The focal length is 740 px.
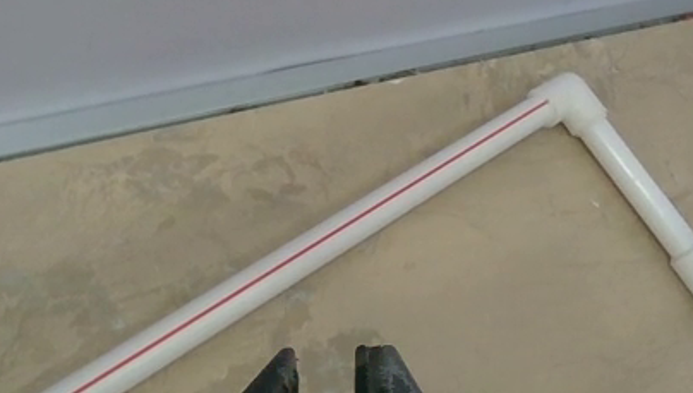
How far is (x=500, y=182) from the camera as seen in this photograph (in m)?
0.56

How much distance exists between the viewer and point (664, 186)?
60.7cm

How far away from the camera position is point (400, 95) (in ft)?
1.87

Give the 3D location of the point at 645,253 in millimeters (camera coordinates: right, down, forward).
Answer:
(238, 45, 573)

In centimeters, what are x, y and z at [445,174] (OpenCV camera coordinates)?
(7.2, -1.6, 53.7)

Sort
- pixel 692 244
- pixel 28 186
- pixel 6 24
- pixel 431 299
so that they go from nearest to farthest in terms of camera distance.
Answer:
pixel 6 24 → pixel 28 186 → pixel 431 299 → pixel 692 244

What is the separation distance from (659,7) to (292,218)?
43.6cm

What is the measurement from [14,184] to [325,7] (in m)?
0.23

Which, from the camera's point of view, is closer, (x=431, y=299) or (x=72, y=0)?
(x=72, y=0)

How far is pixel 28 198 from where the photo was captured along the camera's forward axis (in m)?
0.46

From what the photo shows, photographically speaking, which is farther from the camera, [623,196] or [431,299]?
[623,196]

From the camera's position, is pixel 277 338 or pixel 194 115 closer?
pixel 277 338

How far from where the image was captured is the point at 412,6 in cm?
55.8

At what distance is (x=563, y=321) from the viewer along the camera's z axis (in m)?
0.53

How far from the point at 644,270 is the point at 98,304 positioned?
1.316 ft

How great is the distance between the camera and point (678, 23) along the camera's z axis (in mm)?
690

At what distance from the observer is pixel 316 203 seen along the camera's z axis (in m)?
0.52

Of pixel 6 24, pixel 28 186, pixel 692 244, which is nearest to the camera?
pixel 6 24

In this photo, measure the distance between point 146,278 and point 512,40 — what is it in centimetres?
36.3

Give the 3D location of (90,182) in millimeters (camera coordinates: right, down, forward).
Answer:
(-163, -8, 478)

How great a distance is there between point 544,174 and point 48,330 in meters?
0.37

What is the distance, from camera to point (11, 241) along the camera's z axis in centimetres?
45.1

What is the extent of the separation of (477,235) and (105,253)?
25.7 centimetres
